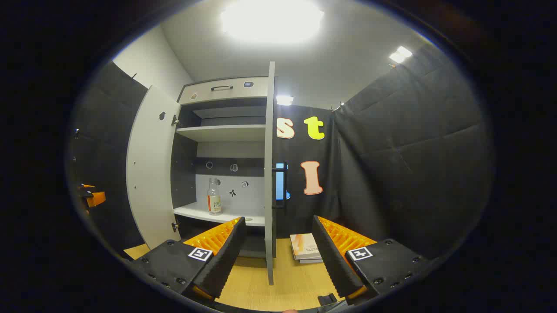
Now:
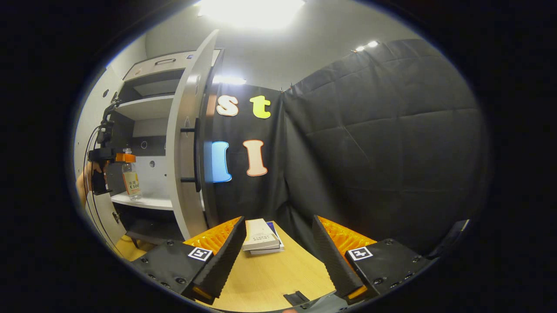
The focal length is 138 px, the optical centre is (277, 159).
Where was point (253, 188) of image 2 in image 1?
[309, 206]
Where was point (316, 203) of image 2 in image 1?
[366, 219]
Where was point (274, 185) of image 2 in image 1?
[328, 203]
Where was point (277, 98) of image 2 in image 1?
[329, 118]
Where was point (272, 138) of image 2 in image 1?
[327, 158]
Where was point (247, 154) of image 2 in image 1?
[304, 174]
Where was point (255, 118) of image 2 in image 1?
[310, 139]
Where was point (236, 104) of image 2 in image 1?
[291, 126]
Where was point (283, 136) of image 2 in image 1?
[337, 157]
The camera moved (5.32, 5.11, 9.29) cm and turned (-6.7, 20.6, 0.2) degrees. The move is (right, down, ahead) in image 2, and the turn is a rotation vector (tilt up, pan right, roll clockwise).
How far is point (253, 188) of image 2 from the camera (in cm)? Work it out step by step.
In image 1: (309, 206)
Lens distortion: too large to triangulate
Depth ≈ 101.7 cm
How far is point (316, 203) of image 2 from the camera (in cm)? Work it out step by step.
In image 1: (366, 219)
Lens distortion: too large to triangulate
Depth ≈ 86.9 cm
